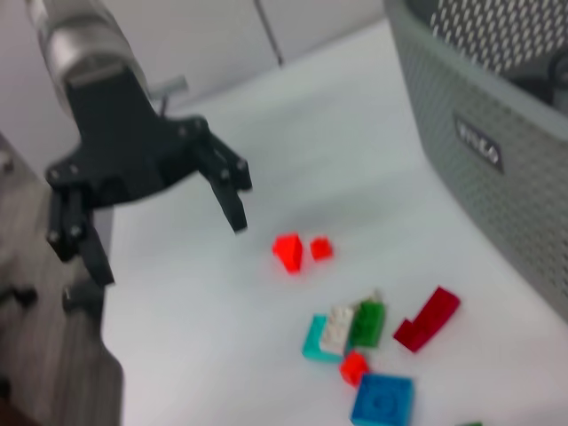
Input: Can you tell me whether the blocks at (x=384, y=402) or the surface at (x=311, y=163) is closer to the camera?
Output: That's the blocks at (x=384, y=402).
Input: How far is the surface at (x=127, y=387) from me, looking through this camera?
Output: It's roughly 0.413 meters from the lens.
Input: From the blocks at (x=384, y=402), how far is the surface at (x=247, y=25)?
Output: Straight line: 0.531 meters.
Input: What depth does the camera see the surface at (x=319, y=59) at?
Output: Close to 0.716 meters.
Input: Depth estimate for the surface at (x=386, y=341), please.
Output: Maybe 0.361 meters.
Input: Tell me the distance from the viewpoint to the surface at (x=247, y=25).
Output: Close to 0.699 meters.
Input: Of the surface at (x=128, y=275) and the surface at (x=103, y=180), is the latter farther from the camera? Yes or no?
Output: no
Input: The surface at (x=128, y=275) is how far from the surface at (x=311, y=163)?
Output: That's roughly 0.209 meters.
